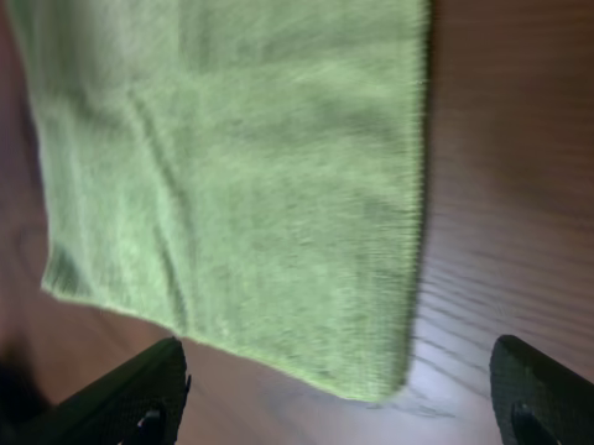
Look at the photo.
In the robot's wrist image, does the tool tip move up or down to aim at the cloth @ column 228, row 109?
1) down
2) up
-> 2
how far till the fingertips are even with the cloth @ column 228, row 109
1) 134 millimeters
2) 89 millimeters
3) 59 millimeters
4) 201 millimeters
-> 1
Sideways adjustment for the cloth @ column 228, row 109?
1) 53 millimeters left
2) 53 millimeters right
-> 1
